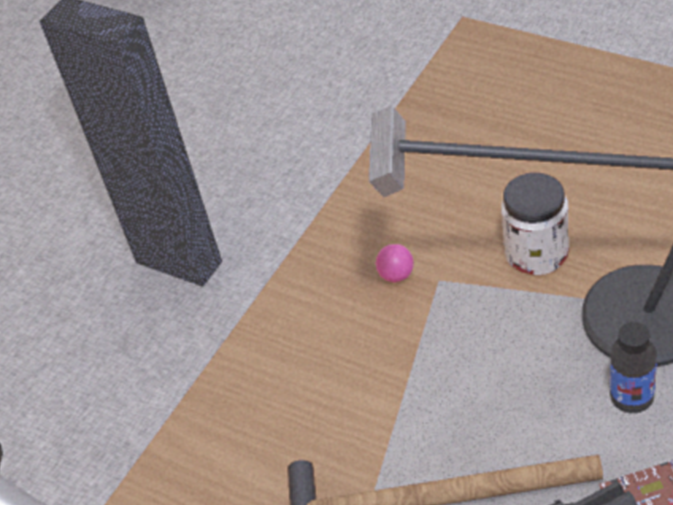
Seen from the camera, pixel (611, 323) lies at a depth of 1.4 meters.
The depth of the bottle at (632, 369) is 1.3 meters.
The camera is separated from pixel (432, 99) by 1.7 meters.
The vector from the jar at (535, 223) to the bottle at (632, 369) has a length of 0.2 meters.
Seen from the camera, the jar at (535, 223) lies at a depth of 1.4 meters.
The distance from the camera to pixel (70, 289) comes out to 2.8 meters.
